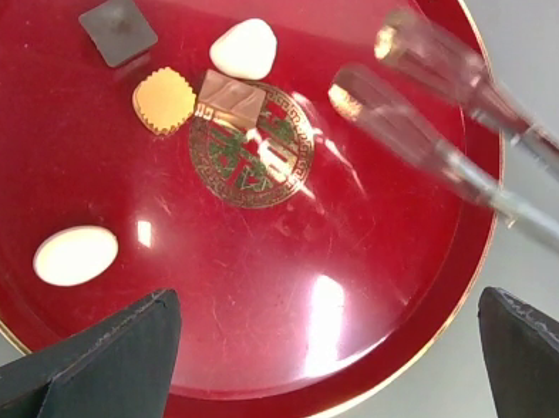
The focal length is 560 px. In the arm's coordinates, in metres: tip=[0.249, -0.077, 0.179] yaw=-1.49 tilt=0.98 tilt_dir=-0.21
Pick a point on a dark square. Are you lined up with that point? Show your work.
Dark square: pixel (115, 24)
Going straight down, the gripper lands at: (214, 281)
Error right in the picture ≈ -0.052 m
Error up in the picture ≈ 0.124 m
Picture right, in the arm's axes = (cos(yaw), sin(yaw)) = (cos(-1.49), sin(-1.49)) = (0.081, -0.997)
Picture up, in the arm's axes = (-sin(yaw), cos(yaw)) = (0.997, 0.081)
Move = error right * picture right + error up * picture up = -0.052 * (0.081, -0.997) + 0.124 * (0.997, 0.081) = (0.119, 0.062) m
New position = tip + move = (0.249, -0.077) + (0.119, 0.062) = (0.368, -0.015) m
Length of the move = sqrt(0.119^2 + 0.062^2) = 0.134 m
Lined up (within 0.02 m)? 0.134 >= 0.02, so no
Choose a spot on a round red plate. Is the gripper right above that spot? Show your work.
Round red plate: pixel (315, 283)
Going straight down, the gripper lands at: (214, 281)
Error right in the picture ≈ 0.058 m
Error up in the picture ≈ -0.002 m
Picture right, in the arm's axes = (cos(yaw), sin(yaw)) = (cos(-1.49), sin(-1.49)) = (0.081, -0.997)
Picture up, in the arm's axes = (-sin(yaw), cos(yaw)) = (0.997, 0.081)
Move = error right * picture right + error up * picture up = 0.058 * (0.081, -0.997) + (-0.002) * (0.997, 0.081) = (0.003, -0.058) m
New position = tip + move = (0.249, -0.077) + (0.003, -0.058) = (0.252, -0.135) m
Length of the move = sqrt(0.003^2 + (-0.058)^2) = 0.058 m
Lined up (within 0.02 m)? 0.058 >= 0.02, so no
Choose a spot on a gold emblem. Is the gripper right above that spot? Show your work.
Gold emblem: pixel (252, 169)
Going straight down, the gripper lands at: (214, 281)
Error right in the picture ≈ 0.020 m
Error up in the picture ≈ 0.061 m
Picture right, in the arm's axes = (cos(yaw), sin(yaw)) = (cos(-1.49), sin(-1.49)) = (0.081, -0.997)
Picture up, in the arm's axes = (-sin(yaw), cos(yaw)) = (0.997, 0.081)
Move = error right * picture right + error up * picture up = 0.020 * (0.081, -0.997) + 0.061 * (0.997, 0.081) = (0.062, -0.015) m
New position = tip + move = (0.249, -0.077) + (0.062, -0.015) = (0.311, -0.092) m
Length of the move = sqrt(0.062^2 + (-0.015)^2) = 0.064 m
Lined up (within 0.02 m)? 0.064 >= 0.02, so no
